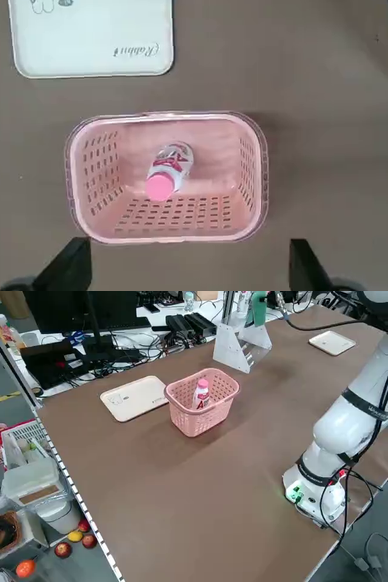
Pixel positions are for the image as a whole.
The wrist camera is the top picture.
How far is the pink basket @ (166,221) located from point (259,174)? About 19.1 centimetres.
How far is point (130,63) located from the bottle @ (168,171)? About 26.9 centimetres.
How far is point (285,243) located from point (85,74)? About 51.9 centimetres.
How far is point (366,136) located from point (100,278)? About 61.3 centimetres.
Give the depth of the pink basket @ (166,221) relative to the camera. About 58.1 centimetres.
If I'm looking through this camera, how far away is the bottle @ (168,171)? About 47.7 centimetres.
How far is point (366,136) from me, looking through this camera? About 63.5 centimetres.
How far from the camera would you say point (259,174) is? About 48.5 centimetres.
